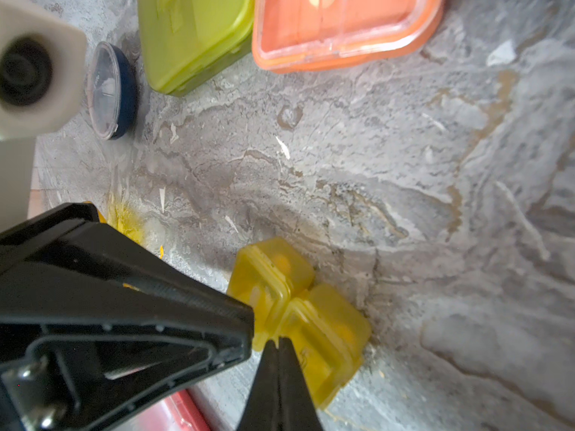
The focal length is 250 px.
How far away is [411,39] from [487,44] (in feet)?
0.08

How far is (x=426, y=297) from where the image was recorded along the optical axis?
0.300 ft

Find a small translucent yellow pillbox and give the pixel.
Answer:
(308, 323)

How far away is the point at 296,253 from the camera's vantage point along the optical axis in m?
0.12

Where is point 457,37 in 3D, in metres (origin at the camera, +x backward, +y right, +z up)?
(-0.079, 0.053, 0.052)

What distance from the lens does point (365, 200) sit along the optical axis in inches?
4.00

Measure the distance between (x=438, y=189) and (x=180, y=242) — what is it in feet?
0.56

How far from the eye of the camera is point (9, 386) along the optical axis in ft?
0.23

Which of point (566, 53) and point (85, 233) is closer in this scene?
point (566, 53)

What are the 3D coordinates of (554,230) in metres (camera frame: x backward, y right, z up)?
(-0.071, 0.072, -0.004)

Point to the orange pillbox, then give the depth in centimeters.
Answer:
[345, 23], 8.8 centimeters

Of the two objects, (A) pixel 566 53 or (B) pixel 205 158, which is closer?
(A) pixel 566 53

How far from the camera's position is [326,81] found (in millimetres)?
107

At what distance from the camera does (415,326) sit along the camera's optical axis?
9.5cm

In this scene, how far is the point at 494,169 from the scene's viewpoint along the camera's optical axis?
77 millimetres

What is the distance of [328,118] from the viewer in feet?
0.35

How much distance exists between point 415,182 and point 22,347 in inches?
5.19

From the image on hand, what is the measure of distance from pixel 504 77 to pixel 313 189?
0.07 meters

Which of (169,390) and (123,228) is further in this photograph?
(123,228)
